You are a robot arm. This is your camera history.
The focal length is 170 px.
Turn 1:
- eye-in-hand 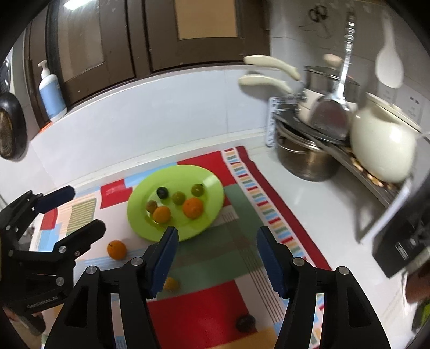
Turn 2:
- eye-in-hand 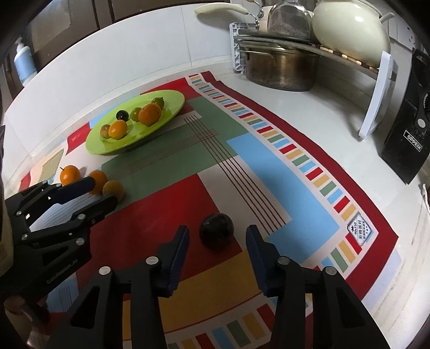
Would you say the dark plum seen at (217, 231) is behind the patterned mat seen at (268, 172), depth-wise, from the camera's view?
No
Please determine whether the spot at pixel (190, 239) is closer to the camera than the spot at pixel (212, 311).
No
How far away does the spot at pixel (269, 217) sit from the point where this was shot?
That's 14.5 cm.
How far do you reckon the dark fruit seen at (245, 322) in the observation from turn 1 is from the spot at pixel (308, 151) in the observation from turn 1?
The distance is about 34.8 cm.
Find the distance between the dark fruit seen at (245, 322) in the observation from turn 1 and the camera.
I'd say 16.1 cm.
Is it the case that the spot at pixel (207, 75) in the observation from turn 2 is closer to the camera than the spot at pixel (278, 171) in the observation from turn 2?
No
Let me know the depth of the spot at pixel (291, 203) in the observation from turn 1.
About 33.4 cm from the camera.
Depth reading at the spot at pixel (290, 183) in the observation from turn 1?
38.0 cm.
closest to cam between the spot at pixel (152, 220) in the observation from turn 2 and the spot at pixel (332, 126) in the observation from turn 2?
Should be the spot at pixel (152, 220) in the observation from turn 2.
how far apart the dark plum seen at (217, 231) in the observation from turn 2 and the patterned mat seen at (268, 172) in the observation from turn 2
roughly 9.4 cm
